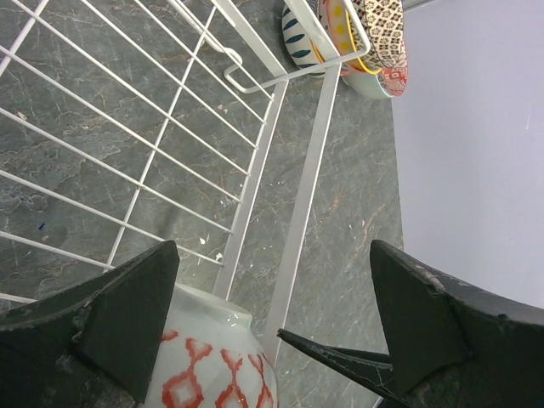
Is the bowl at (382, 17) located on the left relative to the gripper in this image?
no
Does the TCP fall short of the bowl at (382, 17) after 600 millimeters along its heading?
no
